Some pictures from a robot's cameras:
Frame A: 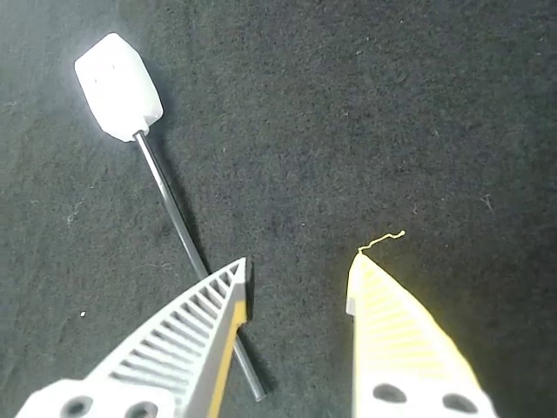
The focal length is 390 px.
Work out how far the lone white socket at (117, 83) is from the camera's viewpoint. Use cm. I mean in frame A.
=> About 19 cm
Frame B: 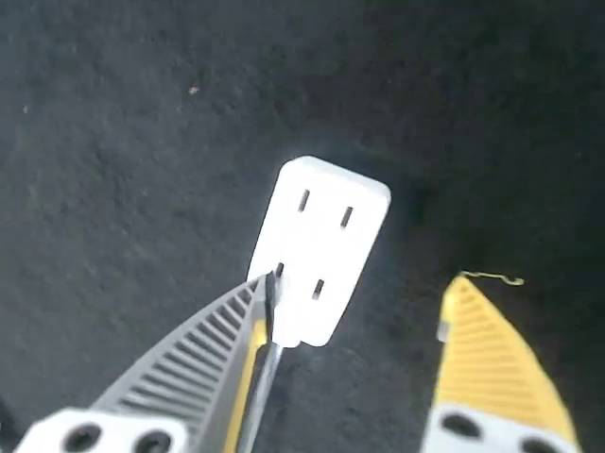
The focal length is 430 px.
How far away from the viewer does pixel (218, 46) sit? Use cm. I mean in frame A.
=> About 20 cm
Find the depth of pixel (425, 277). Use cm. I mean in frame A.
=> About 14 cm
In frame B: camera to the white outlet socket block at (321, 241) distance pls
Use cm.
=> About 12 cm
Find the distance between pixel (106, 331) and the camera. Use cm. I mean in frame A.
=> About 18 cm
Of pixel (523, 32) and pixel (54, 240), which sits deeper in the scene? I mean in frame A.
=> Pixel (54, 240)
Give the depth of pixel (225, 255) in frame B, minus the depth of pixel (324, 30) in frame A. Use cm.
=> -4 cm
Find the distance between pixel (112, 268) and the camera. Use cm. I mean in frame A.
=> About 19 cm
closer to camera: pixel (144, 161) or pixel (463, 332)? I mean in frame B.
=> Pixel (463, 332)
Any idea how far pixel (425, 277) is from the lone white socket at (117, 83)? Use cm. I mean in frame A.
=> About 16 cm
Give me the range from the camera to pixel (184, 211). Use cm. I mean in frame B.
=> About 15 cm
